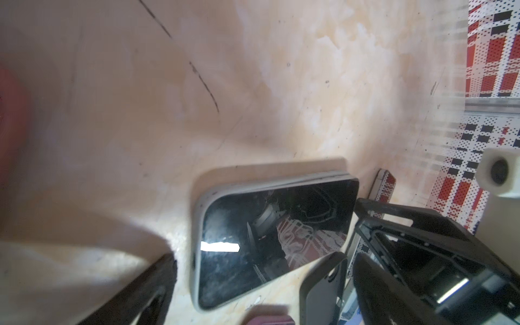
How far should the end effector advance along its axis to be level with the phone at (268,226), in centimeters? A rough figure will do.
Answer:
roughly 3 cm
